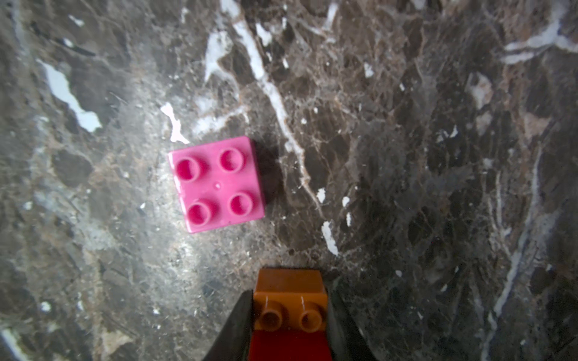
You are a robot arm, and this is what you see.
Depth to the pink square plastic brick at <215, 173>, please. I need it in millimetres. 80
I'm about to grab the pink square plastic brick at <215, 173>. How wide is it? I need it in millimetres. 31
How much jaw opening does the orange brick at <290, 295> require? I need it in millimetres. 31
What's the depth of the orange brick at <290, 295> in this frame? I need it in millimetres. 85
